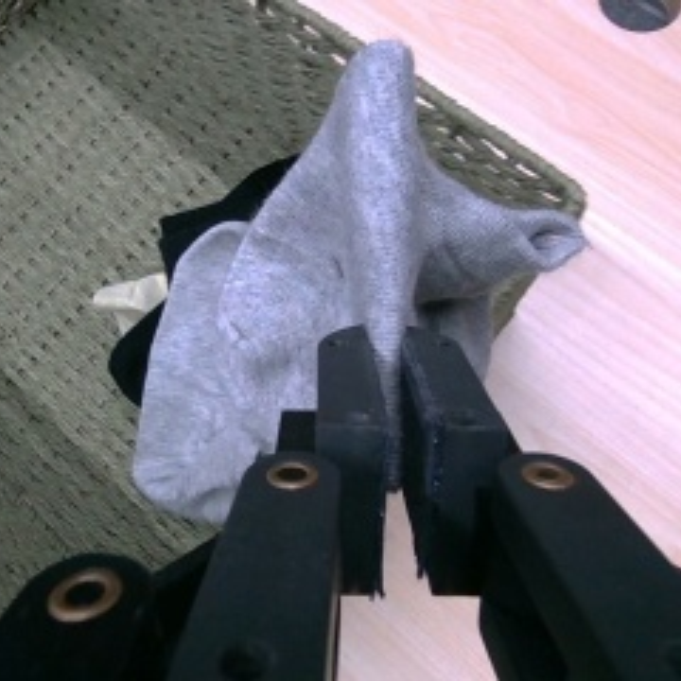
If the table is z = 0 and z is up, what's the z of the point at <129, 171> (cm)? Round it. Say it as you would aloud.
zero centimetres
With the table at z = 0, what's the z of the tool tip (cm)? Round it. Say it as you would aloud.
twenty-two centimetres
